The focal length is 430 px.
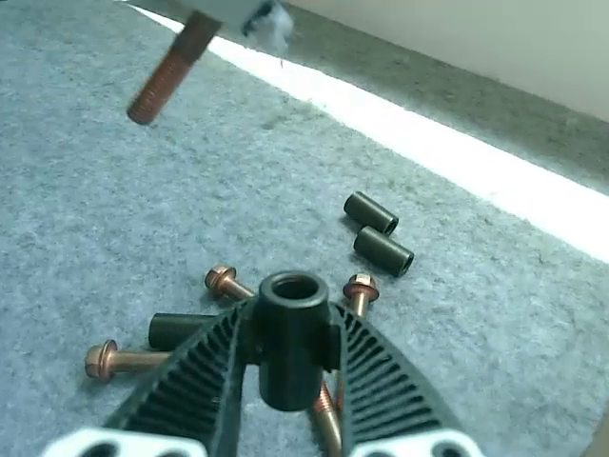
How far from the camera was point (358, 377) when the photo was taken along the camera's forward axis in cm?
9.3

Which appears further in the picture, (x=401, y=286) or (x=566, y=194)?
(x=566, y=194)

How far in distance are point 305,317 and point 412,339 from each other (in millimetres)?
143

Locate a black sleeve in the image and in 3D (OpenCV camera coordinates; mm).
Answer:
(288, 336), at (-7, 27, 107)

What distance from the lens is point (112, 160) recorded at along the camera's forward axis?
1.075 feet

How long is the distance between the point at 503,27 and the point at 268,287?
42.4cm

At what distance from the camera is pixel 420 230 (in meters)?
0.289

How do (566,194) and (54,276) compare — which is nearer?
(54,276)

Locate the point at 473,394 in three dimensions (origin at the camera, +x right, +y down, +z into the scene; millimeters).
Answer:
(78, 82, 213)

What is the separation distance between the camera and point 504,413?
0.207 meters

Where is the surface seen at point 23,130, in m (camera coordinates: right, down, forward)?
(-0.238, -0.080, 0.350)

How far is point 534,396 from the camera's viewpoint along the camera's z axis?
8.38 inches

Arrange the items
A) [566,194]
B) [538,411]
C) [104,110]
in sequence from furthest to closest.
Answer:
[104,110], [566,194], [538,411]

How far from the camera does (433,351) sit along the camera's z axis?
22.8cm

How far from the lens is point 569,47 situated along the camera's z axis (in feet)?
1.287

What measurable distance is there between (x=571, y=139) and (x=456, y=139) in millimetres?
103

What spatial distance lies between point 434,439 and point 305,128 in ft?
1.060

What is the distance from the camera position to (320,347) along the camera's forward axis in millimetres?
112
